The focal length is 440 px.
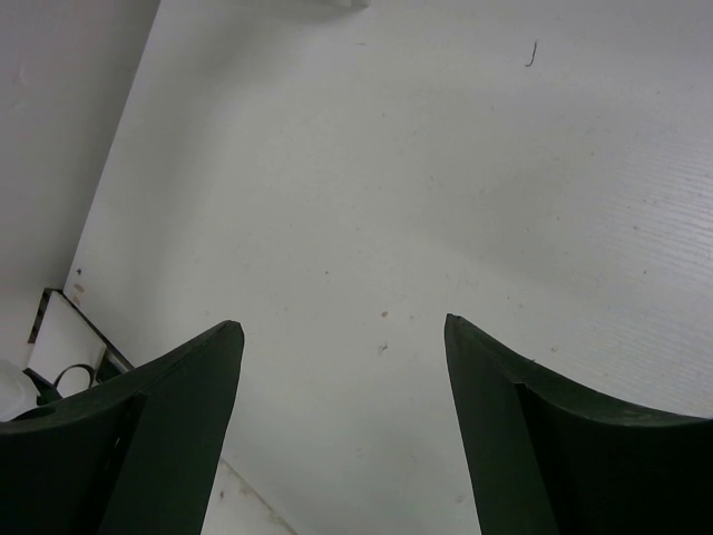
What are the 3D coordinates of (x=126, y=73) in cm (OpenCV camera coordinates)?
(-35.9, -30.5, 67.3)

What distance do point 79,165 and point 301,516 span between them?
603mm

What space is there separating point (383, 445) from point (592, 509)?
30.0 centimetres

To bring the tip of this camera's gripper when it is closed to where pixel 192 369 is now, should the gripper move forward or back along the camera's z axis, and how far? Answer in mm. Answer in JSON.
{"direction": "back", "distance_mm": 44}

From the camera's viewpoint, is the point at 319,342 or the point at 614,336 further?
the point at 319,342

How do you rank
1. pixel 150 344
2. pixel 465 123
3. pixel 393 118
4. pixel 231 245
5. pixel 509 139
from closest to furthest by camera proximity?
pixel 509 139 < pixel 465 123 < pixel 393 118 < pixel 231 245 < pixel 150 344

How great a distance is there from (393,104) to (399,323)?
18.8 cm

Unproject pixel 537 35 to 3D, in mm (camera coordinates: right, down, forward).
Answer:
(131, -172, 318)

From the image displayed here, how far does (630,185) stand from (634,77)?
71 mm

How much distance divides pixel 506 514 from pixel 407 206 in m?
0.29

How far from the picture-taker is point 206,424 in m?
0.11

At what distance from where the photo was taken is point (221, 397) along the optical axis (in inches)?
4.95

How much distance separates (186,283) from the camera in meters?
0.51

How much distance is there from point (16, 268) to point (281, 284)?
1.582 ft

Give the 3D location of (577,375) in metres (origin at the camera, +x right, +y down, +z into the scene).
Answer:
(0.138, 0.066, 0.276)

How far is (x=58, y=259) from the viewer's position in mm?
683

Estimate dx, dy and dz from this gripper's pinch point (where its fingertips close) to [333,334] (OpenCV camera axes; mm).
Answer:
(-16, 37, 234)

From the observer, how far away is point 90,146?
2.189 feet

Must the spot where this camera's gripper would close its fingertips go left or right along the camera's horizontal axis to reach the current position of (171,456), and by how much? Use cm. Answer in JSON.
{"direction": "left", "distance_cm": 3.5}

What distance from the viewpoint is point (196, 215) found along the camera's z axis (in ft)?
1.68

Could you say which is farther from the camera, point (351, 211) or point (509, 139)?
point (351, 211)

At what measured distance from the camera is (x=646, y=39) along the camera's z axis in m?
0.28

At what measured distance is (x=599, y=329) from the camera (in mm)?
273

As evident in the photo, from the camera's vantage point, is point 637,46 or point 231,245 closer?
point 637,46

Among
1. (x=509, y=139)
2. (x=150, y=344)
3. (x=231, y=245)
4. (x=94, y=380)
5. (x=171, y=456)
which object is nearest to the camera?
(x=171, y=456)

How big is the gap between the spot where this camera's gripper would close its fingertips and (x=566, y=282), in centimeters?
19.7

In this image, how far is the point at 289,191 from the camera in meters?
0.43
